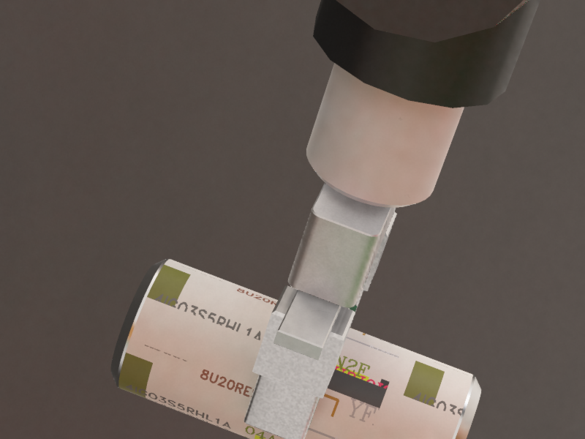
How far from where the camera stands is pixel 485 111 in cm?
102.3

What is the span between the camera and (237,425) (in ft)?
2.238

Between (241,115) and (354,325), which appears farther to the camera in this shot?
(354,325)

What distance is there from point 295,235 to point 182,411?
0.228m

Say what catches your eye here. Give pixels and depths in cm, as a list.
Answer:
- can (216, 346): 67.2 cm

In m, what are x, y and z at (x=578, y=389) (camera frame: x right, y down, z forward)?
(0.196, 0.117, 1.248)

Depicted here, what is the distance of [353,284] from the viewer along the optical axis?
62.3cm

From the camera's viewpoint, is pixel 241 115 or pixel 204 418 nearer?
pixel 204 418

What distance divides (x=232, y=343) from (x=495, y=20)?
0.183 metres

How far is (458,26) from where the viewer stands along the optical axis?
55.4cm

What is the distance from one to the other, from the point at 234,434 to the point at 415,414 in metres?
0.262

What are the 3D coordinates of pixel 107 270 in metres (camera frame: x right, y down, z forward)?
(-0.081, 0.022, 0.793)

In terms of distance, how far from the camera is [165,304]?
26.60 inches

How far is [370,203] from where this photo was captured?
62.8 centimetres

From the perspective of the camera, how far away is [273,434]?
67.9 cm

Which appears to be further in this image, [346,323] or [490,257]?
[490,257]

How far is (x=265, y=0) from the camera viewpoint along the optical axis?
2.710ft

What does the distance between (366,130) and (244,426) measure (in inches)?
5.27
